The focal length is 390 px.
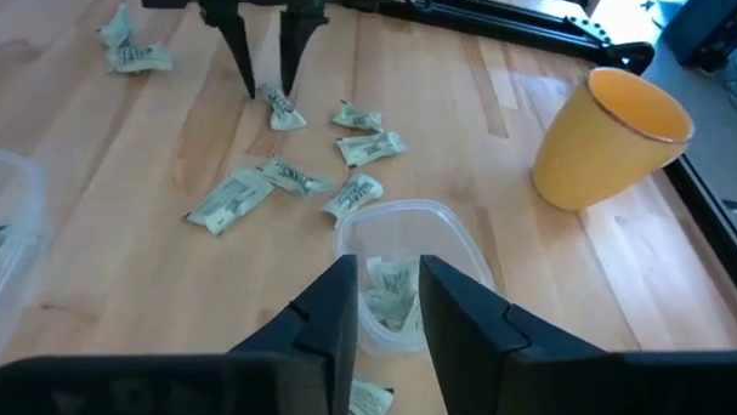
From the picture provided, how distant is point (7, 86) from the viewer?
0.999 ft

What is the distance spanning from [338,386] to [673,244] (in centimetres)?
41.4

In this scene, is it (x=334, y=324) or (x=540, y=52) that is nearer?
(x=334, y=324)

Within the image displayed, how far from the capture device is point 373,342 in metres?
0.241

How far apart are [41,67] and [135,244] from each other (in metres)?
0.204

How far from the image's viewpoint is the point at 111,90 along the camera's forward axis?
32.7 centimetres

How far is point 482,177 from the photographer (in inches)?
14.36

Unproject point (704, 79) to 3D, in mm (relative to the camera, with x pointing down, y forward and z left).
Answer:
(-864, 2712, -2271)

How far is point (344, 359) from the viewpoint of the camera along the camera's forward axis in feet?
0.253

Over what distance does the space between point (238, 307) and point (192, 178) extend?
110 mm

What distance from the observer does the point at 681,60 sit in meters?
2.762

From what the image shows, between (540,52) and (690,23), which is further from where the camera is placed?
(690,23)

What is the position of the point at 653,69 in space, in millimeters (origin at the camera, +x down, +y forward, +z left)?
(-906, 2631, -1877)

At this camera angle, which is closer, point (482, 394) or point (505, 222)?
point (482, 394)

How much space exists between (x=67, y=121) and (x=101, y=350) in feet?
0.621

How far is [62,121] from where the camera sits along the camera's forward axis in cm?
29.6

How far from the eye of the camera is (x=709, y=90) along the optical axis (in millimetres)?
2622

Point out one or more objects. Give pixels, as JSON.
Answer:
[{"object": "small cup", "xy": [417, 240]}]
